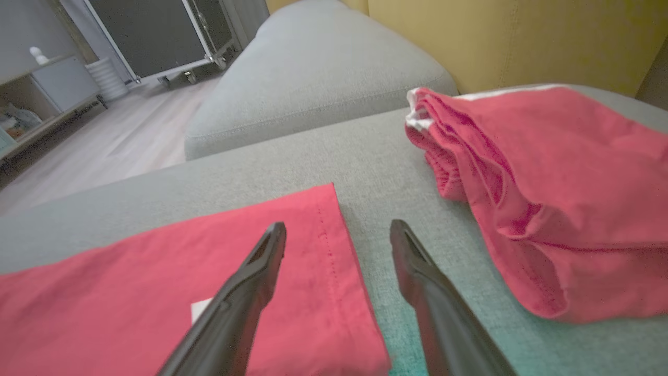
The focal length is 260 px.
distance from camera to the spot at (x=402, y=327):
0.12 metres
sensor-to-spot at (x=51, y=175) distance:
1.44 metres
estimated depth of the spot at (x=354, y=78):
0.48 metres
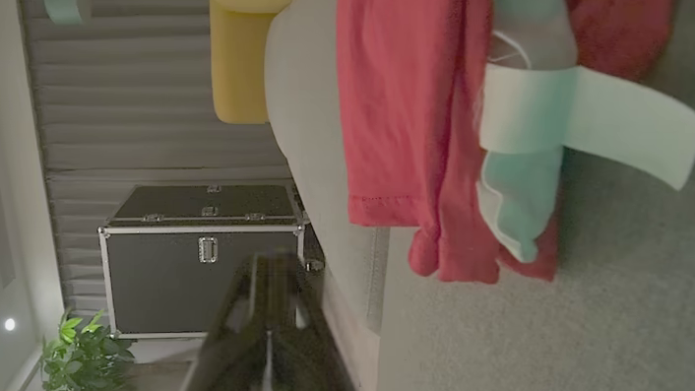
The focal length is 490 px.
distance from camera to the spot at (x=619, y=53):
0.16 metres
sensor-to-spot at (x=238, y=45) distance:
2.68 metres
estimated depth of the spot at (x=484, y=228):
0.18 metres
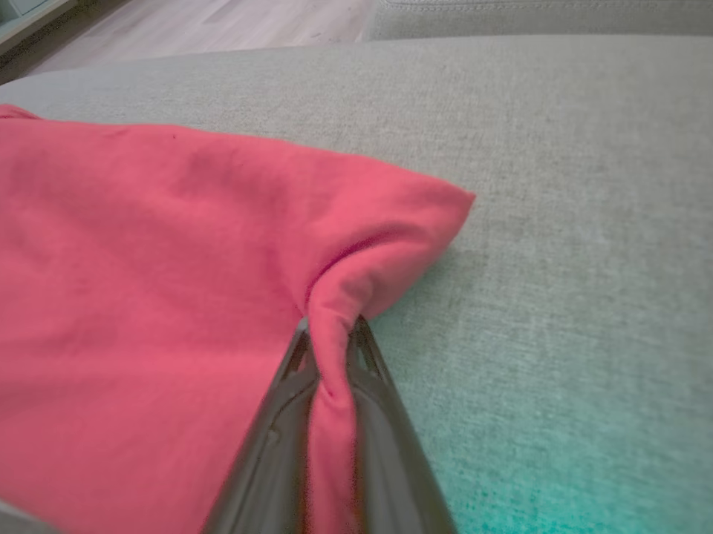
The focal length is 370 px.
distance from camera to the spot at (x=653, y=100):
0.14 metres
sensor-to-spot at (x=5, y=136) distance:
0.13 metres
estimated depth of the spot at (x=526, y=274):
0.11 metres
